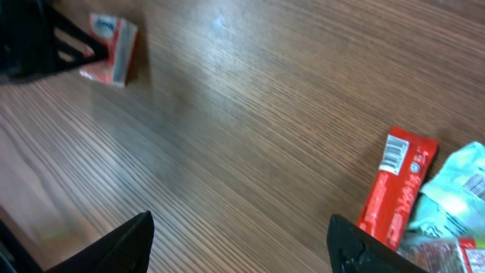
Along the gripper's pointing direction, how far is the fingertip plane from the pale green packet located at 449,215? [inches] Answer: 2.5 inches
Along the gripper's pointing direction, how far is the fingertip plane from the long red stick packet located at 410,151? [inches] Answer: 3.9 inches
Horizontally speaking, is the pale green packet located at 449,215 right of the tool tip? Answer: Yep
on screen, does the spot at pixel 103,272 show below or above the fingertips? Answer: Below
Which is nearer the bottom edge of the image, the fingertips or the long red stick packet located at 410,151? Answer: The fingertips
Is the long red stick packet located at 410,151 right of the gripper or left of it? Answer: Right
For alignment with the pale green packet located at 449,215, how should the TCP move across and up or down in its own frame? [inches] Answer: 5.9 inches right / 2.1 inches down
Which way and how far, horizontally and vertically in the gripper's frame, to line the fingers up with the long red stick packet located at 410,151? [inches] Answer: 5.3 inches right / 0.8 inches down
